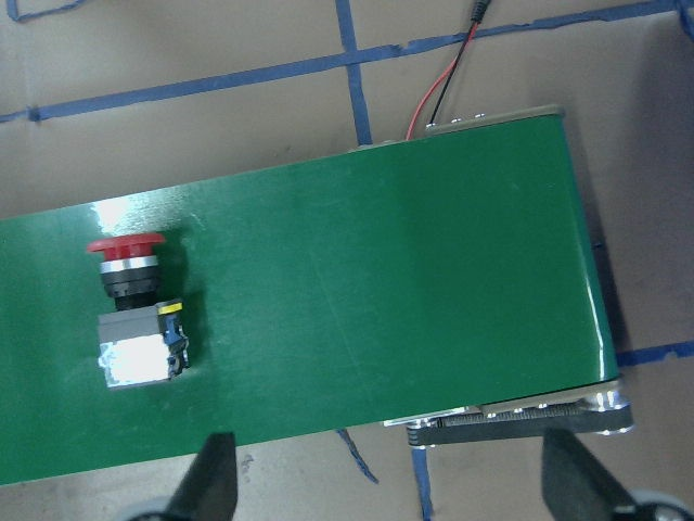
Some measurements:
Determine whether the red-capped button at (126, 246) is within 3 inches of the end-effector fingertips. no
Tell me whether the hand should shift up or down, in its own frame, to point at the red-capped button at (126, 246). up
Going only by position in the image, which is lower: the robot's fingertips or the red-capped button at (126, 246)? the robot's fingertips
